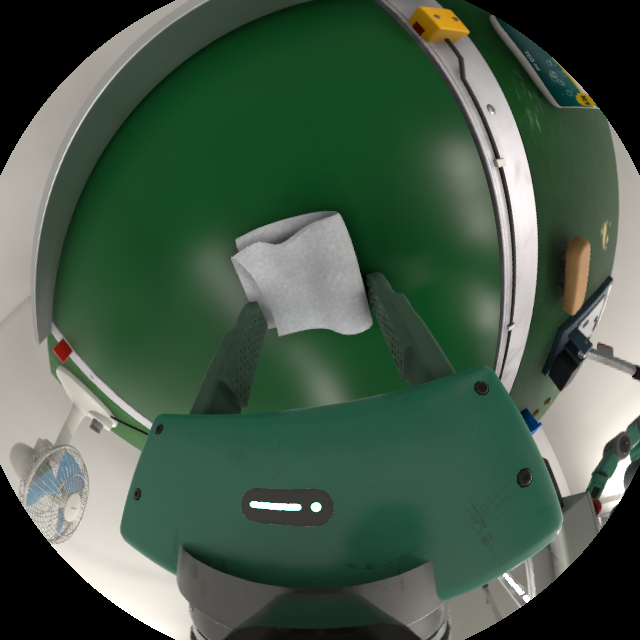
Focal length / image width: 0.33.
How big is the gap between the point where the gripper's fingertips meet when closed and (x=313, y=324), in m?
0.019

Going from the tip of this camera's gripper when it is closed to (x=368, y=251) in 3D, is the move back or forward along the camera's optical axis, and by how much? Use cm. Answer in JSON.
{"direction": "back", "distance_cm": 2.1}

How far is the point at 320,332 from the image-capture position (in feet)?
0.520

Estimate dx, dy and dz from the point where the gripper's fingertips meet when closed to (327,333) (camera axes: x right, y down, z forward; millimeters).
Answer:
(10, 26, 14)

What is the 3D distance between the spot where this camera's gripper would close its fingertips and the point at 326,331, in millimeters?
29

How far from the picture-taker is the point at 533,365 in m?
0.212

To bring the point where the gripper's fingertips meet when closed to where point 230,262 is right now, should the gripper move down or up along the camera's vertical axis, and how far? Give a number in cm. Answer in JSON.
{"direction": "up", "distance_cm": 2.1}

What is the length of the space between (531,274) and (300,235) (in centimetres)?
21.4

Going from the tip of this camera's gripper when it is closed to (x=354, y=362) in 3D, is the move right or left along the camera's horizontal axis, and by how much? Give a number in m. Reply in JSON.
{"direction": "right", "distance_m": 0.034}

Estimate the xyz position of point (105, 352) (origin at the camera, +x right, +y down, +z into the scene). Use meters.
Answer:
(-0.280, 0.042, 0.172)

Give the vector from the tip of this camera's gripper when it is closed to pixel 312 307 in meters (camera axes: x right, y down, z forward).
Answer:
(-0.001, 0.007, -0.006)

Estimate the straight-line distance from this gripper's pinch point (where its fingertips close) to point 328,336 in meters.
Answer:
0.034

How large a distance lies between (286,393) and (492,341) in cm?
22.7

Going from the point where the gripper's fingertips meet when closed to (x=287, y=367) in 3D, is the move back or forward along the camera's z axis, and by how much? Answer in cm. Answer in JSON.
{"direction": "forward", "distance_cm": 3.4}

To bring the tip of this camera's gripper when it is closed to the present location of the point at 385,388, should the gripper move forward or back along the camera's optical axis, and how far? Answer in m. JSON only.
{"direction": "forward", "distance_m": 0.057}

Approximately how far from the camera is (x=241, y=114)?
7.2 centimetres

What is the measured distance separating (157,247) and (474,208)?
0.731 ft

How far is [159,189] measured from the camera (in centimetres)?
9.1

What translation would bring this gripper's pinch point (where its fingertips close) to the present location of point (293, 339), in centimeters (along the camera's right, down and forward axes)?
(-1.6, 3.1, 1.6)

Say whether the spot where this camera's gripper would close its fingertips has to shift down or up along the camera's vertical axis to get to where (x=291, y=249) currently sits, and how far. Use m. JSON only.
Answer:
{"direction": "up", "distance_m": 0.021}
